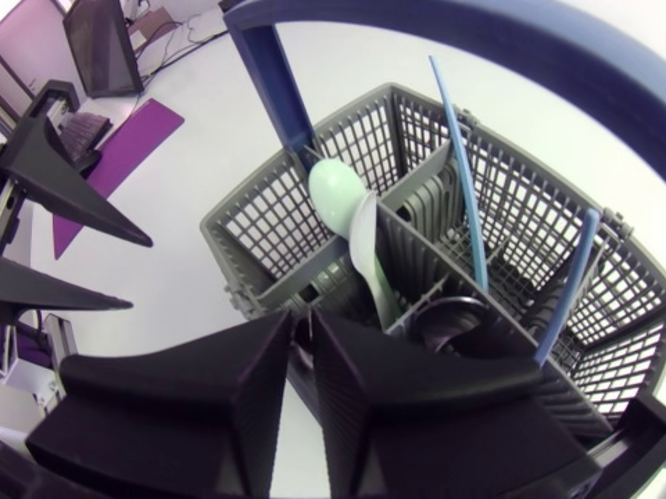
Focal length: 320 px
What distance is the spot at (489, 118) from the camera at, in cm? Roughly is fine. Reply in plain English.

The spot at (489, 118) sits about 30 cm away.

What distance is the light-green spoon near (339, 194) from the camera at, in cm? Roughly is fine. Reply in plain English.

The light-green spoon near (339, 194) sits about 13 cm away.

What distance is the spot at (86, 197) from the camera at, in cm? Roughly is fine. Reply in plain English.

The spot at (86, 197) sits about 10 cm away.

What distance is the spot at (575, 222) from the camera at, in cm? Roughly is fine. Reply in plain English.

The spot at (575, 222) sits about 12 cm away.

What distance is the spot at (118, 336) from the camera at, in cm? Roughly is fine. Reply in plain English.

The spot at (118, 336) sits about 29 cm away.

